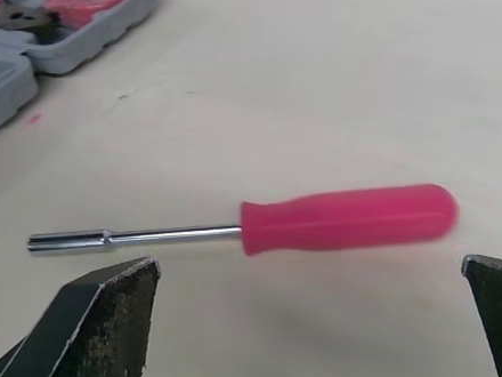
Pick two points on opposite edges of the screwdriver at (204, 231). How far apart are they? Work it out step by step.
Physical size ~ 17.6 cm
Edge pixels: (27, 247), (456, 210)
Apparent size = sqrt((456 - 27)**2 + (247 - 210)**2) = 431 px
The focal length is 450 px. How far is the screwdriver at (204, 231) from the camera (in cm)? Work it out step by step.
Depth = focal length * physical size / apparent size = 450 * 17.6 / 431 = 18.4 cm
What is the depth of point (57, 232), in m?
0.19
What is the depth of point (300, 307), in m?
0.16
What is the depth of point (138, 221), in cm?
19.4
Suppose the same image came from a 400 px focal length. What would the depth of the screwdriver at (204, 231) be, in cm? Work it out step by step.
Depth = focal length * physical size / apparent size = 400 * 17.6 / 431 = 16.3 cm
